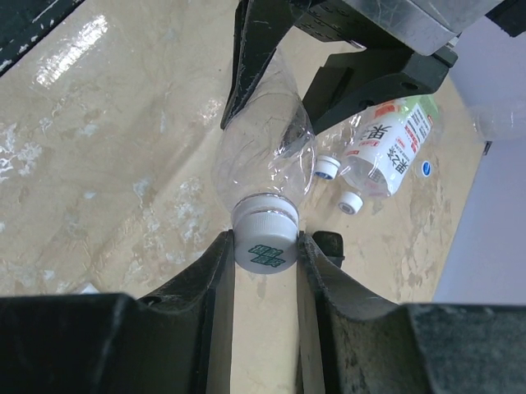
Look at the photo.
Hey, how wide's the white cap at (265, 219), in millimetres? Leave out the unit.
27

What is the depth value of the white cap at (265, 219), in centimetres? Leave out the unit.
13.8

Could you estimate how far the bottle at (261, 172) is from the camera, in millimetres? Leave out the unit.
159

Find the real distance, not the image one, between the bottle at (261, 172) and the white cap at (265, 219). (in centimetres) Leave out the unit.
3.0

